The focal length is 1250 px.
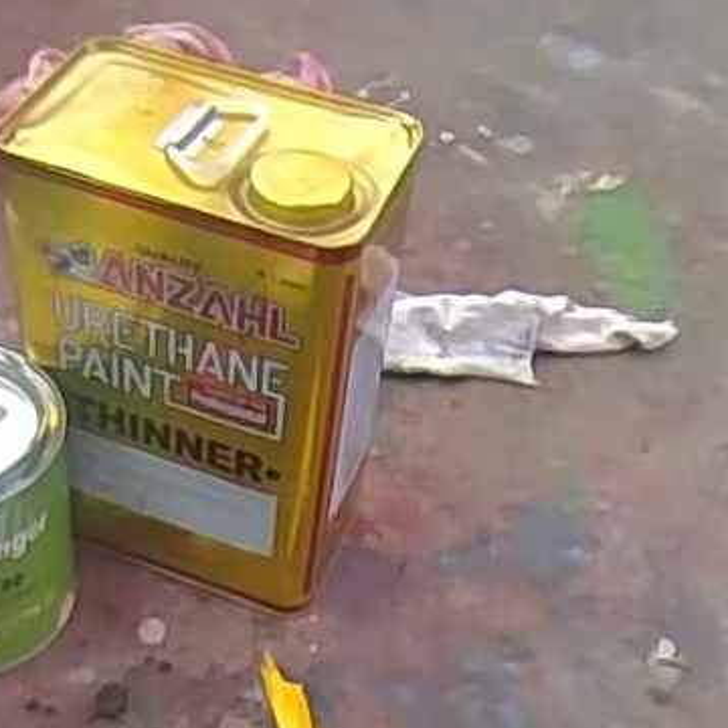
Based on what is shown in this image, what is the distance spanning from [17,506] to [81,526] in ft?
0.431

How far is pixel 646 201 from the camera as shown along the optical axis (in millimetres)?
1003

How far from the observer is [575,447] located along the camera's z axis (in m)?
0.786

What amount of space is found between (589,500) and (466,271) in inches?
9.25

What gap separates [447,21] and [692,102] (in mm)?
250

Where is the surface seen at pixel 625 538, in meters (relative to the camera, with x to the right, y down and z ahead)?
(0.151, 0.101, 0.736)

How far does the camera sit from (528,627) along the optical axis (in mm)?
681

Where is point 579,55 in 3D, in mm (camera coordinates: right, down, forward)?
(194, -278, 1170)

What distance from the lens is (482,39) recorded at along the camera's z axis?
3.999 feet

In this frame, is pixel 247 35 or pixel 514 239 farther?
pixel 247 35

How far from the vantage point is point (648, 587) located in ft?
2.336

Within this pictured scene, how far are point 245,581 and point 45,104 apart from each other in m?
0.270

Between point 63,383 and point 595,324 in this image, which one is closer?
point 63,383

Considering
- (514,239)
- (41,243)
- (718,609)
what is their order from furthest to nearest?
(514,239) > (718,609) > (41,243)

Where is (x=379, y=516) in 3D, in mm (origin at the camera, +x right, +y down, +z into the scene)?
(9, 89, 734)

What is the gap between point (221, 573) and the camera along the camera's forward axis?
2.217 ft

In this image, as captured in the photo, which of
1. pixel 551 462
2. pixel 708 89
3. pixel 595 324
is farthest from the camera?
pixel 708 89

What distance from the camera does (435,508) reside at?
744 millimetres

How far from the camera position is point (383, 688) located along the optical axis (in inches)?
25.25

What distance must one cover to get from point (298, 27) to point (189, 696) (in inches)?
30.05

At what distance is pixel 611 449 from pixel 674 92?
1.532 feet

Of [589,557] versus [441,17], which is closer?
[589,557]

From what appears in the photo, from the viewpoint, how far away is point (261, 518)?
2.042 ft
